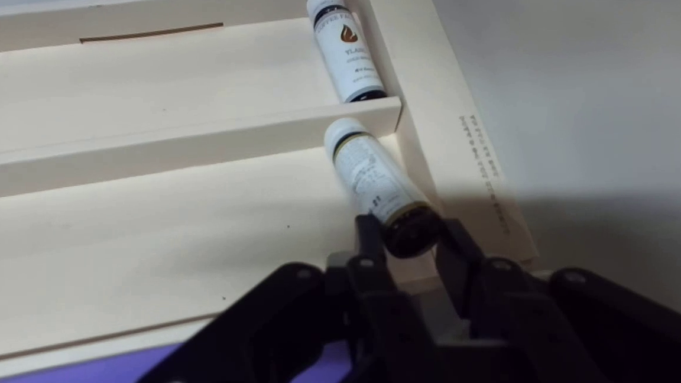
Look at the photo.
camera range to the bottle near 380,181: 18.0 centimeters.
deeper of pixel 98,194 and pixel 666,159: Pixel 666,159.
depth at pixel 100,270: 19.5 centimeters.
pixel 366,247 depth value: 14.1 centimeters.
